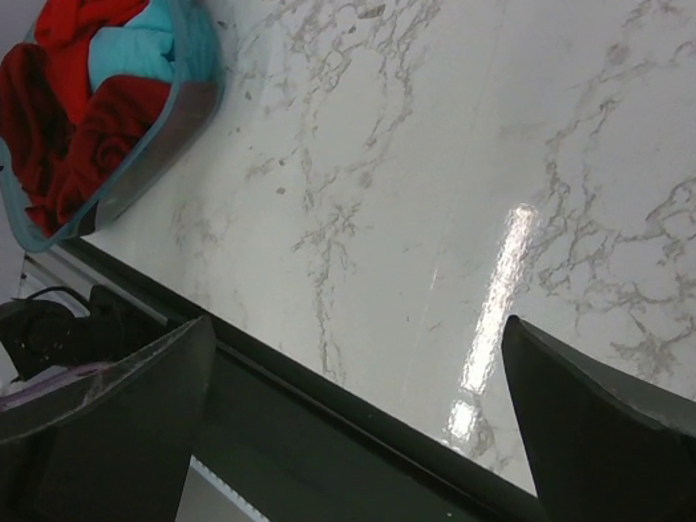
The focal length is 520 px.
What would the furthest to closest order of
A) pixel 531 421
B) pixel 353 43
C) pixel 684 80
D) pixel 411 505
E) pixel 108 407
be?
pixel 353 43 → pixel 411 505 → pixel 684 80 → pixel 531 421 → pixel 108 407

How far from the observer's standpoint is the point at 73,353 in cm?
50.5

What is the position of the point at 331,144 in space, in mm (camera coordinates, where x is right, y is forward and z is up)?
(-14, 437, 98)

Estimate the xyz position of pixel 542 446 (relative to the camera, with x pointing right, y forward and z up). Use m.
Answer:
(0.045, 0.118, -0.043)

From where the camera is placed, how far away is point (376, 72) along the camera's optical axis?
0.410 m

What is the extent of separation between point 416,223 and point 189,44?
0.266 meters

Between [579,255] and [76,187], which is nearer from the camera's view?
[579,255]

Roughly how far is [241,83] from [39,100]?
0.221m

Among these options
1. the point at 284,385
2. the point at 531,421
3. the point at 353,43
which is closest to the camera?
the point at 531,421

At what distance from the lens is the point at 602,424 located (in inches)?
3.48

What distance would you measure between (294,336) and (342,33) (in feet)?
0.858

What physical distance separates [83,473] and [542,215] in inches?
12.09

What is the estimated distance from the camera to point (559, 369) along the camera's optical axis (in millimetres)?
107

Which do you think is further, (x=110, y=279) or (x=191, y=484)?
(x=110, y=279)

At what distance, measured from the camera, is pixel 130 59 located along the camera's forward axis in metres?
0.472

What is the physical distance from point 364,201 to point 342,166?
38 mm

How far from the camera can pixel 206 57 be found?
483 millimetres

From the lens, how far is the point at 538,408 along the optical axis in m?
0.121

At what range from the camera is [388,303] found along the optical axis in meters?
0.402

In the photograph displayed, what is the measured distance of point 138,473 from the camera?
0.102 metres

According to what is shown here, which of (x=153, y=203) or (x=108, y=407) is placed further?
(x=153, y=203)

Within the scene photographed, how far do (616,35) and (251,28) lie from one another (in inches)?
12.98

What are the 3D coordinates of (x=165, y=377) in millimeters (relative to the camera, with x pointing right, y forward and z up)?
(-40, 116, -26)
